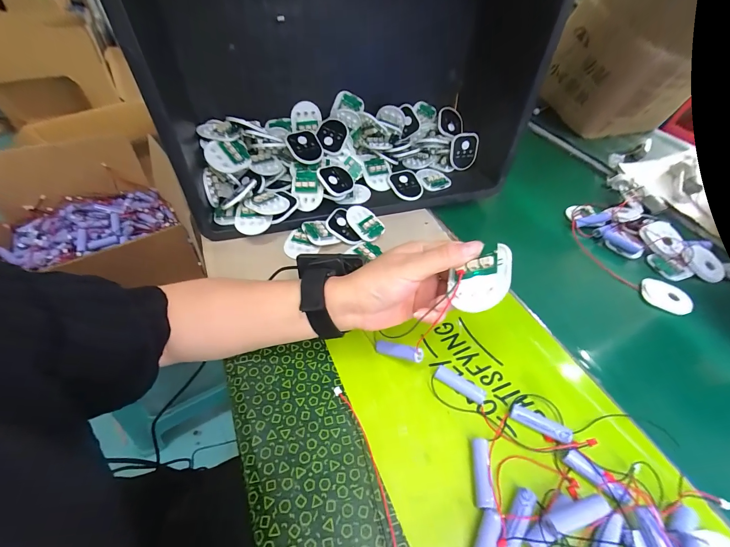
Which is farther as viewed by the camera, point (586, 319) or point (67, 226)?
point (586, 319)

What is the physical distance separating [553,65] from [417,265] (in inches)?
33.96

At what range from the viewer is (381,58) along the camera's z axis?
46.0 centimetres

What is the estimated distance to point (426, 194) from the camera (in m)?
0.521

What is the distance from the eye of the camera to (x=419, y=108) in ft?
1.915

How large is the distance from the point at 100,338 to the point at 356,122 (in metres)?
0.461

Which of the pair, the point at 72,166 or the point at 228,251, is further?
the point at 72,166

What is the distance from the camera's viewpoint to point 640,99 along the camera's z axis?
0.707 m

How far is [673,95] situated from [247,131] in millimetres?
937

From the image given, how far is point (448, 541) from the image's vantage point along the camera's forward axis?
239mm

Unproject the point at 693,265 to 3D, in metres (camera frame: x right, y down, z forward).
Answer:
(0.495, -0.013, 0.477)

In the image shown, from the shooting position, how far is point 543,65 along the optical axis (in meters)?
0.415

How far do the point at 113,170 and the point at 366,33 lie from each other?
2.224ft

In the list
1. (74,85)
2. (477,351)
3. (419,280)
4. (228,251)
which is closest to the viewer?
(419,280)

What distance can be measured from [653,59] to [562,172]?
0.820 ft

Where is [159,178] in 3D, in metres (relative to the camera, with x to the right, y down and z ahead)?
(-0.473, -0.219, 0.731)

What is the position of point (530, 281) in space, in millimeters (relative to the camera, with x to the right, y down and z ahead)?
(445, 22, 848)

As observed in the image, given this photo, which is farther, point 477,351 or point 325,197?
point 325,197

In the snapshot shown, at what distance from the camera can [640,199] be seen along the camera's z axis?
0.581 meters

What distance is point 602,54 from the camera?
0.675m

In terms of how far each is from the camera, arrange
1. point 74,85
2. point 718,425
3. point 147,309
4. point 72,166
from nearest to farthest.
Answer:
point 147,309
point 718,425
point 72,166
point 74,85

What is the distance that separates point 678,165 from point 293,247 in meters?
0.848

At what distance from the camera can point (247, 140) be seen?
0.460 m
